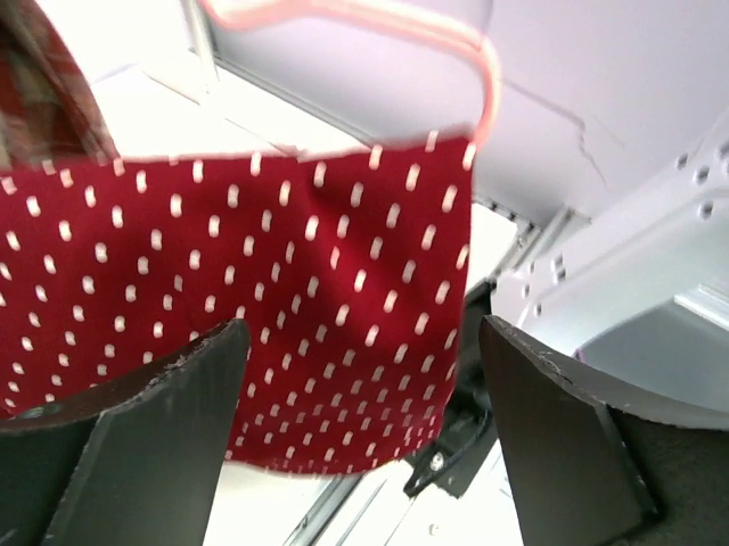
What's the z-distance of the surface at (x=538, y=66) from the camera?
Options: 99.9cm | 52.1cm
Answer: 52.1cm
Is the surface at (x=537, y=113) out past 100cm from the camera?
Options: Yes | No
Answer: No
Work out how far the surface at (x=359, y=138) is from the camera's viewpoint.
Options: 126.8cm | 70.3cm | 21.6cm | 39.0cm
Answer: 70.3cm
